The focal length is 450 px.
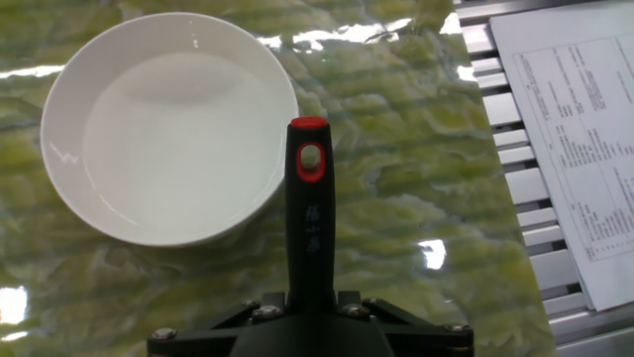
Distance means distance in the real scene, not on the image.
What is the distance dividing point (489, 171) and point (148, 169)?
1.016ft

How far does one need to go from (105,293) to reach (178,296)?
0.194ft

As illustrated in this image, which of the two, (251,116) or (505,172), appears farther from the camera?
(505,172)

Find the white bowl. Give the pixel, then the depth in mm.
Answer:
(169, 129), 389 mm

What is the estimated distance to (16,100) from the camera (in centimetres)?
40.6

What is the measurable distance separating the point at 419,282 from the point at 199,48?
277 mm

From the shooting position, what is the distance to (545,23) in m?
0.476

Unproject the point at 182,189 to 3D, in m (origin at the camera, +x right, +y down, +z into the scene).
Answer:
(-0.114, 0.013, 0.374)

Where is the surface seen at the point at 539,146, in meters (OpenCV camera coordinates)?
(0.214, -0.027, 0.439)

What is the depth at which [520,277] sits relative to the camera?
40.4 cm

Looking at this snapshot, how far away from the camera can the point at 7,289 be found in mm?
364

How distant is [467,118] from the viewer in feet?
1.443

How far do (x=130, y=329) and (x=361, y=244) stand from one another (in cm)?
20.3

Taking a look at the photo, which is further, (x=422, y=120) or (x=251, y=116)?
(x=422, y=120)

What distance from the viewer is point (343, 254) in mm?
395

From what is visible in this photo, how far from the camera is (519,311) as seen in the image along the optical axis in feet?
1.297

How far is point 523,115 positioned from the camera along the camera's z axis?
0.446 m

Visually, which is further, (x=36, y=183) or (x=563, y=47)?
(x=563, y=47)
